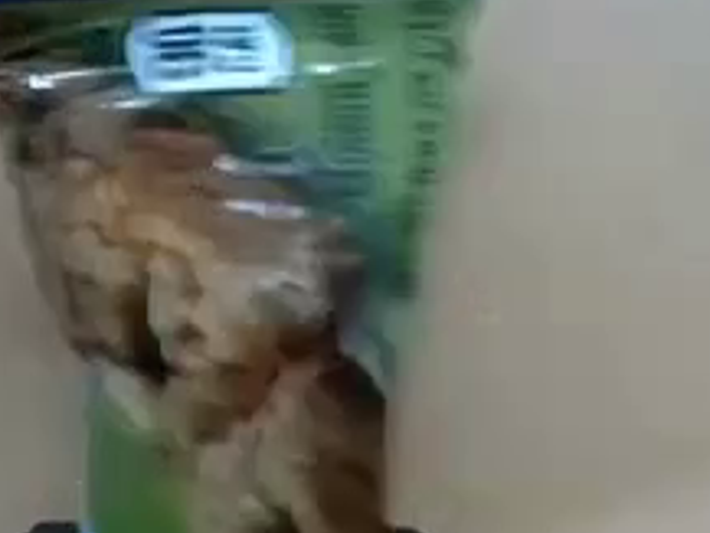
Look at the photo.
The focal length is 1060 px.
If you measured straight from the surface at (309,515) to the surface at (129,331) with a ruler, what would you get?
=> Roughly 2.1 centimetres.
How far away does the surface at (309,515) sit from the point where this was shot?
=> Roughly 8.6 centimetres.
I want to know how far the surface at (129,331) is from the camera.
=> The depth is 8.2 centimetres.
Is the surface at (436,492) more in the foreground than the surface at (139,263)?
=> No
Report the depth value at the surface at (240,4).
=> It's roughly 8.2 centimetres from the lens.
Which is nearest the camera out of the surface at (423,380) and the surface at (109,269)?
=> The surface at (109,269) is the nearer one.
How much distance lies between the surface at (436,492) and the surface at (240,4), point to point?
=> Looks like 5.7 centimetres.
